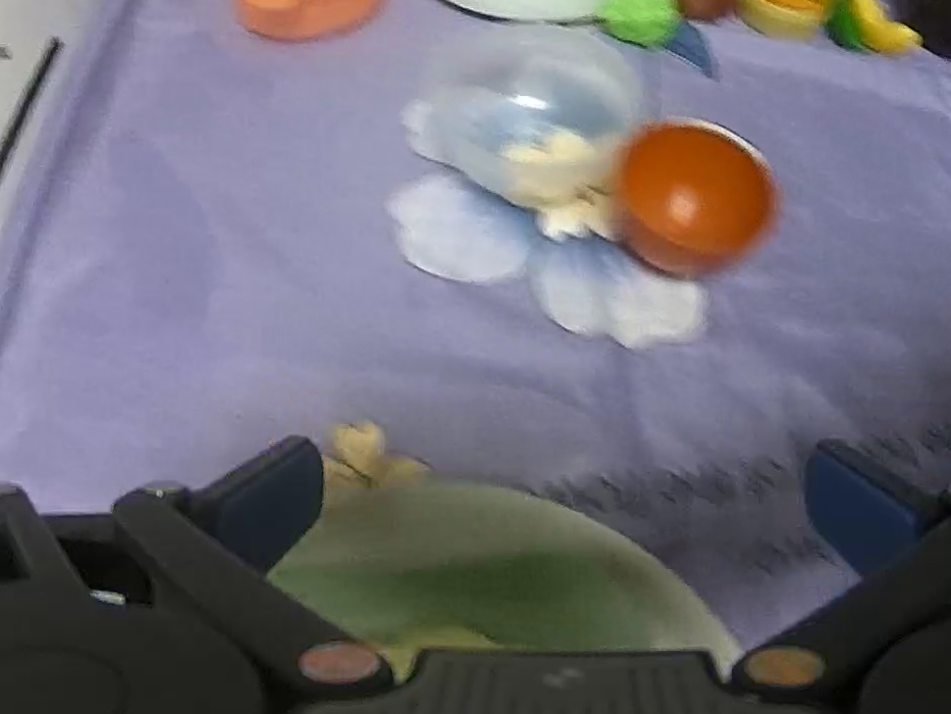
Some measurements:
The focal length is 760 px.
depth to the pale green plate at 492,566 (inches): 8
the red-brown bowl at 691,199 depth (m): 0.31
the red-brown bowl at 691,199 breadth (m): 0.06
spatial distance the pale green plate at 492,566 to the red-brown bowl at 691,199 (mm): 170
